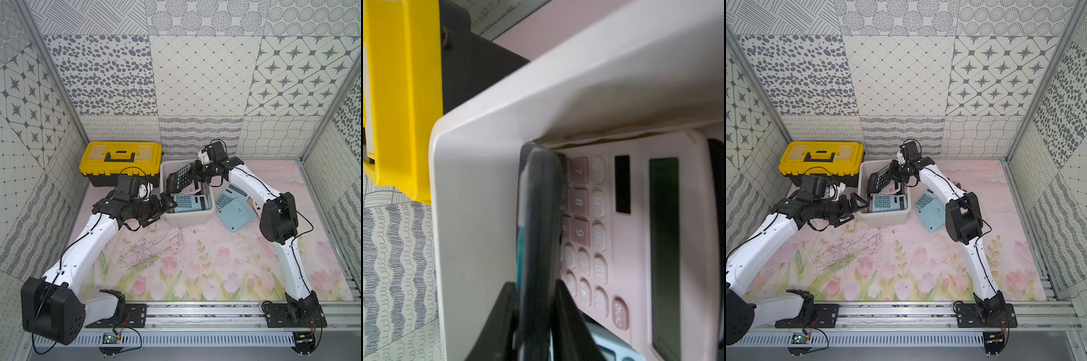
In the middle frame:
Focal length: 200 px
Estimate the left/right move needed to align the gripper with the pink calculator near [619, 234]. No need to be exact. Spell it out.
Right five centimetres
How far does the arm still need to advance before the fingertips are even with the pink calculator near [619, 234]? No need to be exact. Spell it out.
Three centimetres
